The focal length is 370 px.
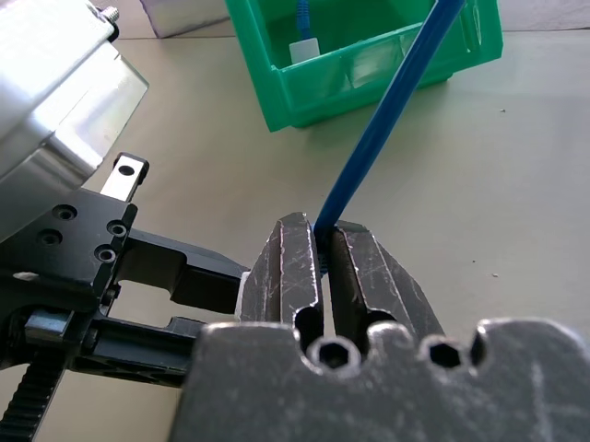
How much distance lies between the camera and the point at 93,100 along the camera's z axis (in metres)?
0.07

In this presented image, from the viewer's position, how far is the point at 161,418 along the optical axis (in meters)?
0.14

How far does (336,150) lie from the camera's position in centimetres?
19.8

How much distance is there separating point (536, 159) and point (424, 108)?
0.06 m

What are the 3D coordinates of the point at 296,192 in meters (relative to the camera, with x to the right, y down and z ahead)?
(0.004, -0.015, 0.187)

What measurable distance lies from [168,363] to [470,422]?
0.313 ft

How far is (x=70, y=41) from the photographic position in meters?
0.07

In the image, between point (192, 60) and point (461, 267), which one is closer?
point (461, 267)

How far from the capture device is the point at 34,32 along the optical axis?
0.07 m

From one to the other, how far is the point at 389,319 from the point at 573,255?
11.4 cm

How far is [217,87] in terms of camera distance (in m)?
0.27

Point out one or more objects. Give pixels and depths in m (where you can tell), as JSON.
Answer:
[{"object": "blue cable", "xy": [388, 128]}, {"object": "bin", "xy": [369, 56], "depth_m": 0.188}]

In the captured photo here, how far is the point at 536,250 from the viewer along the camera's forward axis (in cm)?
13.9

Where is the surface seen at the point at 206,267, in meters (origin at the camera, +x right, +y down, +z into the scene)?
(-0.030, 0.017, 0.132)

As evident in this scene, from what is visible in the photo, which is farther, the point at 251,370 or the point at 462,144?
the point at 462,144

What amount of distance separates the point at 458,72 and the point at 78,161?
8.12 inches

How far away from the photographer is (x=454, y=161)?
173 mm

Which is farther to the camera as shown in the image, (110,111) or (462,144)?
(462,144)
